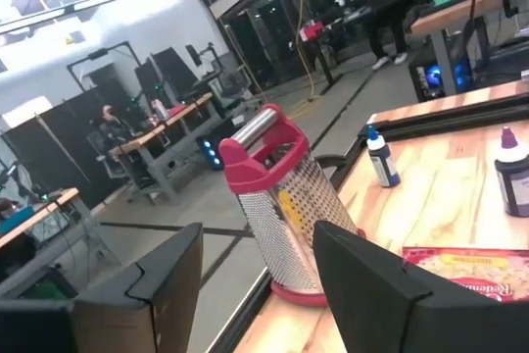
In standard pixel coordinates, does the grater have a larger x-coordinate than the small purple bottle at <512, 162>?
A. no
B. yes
A
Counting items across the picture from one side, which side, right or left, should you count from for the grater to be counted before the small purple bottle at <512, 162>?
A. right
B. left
B
